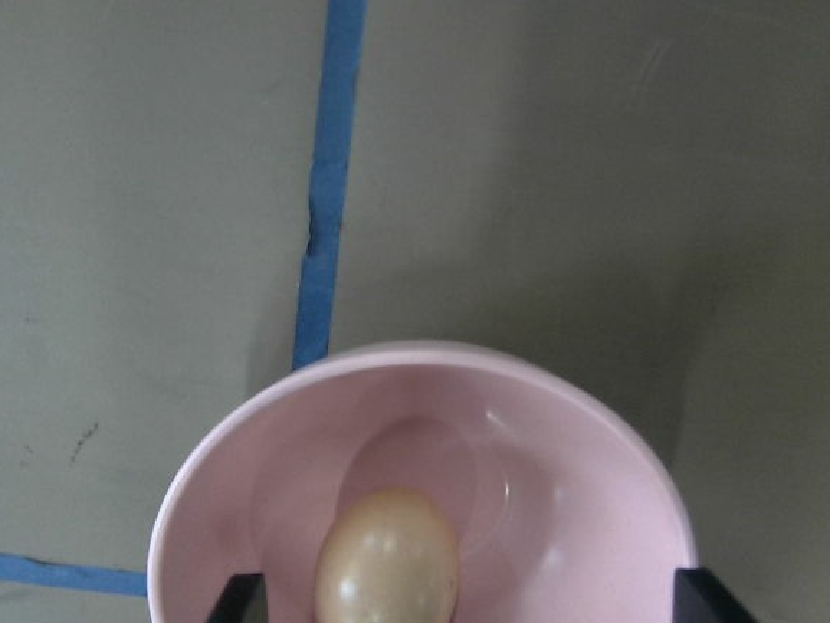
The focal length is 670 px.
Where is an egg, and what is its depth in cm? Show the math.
Position in the image: (387, 580)
Edge pixels: (317, 575), (458, 590)
Size in the image = sqrt((458 - 317)^2 + (590 - 575)^2) = 142 px
Physical size: about 4.3 cm
Depth = focal length * physical size / size in the image = 670 * 4.3 / 142 = 20.3 cm
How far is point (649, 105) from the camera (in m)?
0.18
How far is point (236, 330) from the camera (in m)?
0.20
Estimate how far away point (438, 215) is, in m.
0.19
